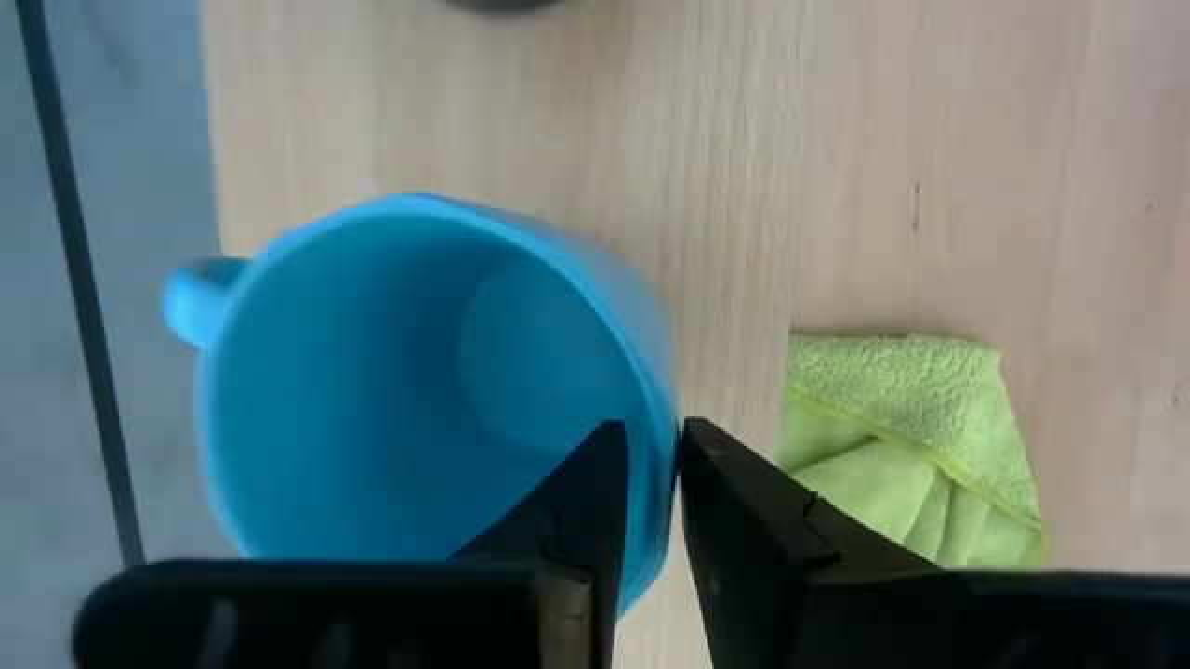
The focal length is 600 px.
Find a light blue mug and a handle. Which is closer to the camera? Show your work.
Light blue mug: pixel (411, 409), depth ≈ 15.1 cm
Handle: pixel (186, 296), depth ≈ 11.1 cm
Comparison: 11.1 < 15.1
Closer: handle
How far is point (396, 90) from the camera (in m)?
0.189
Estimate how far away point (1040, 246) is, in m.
0.292
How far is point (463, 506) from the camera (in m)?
0.147
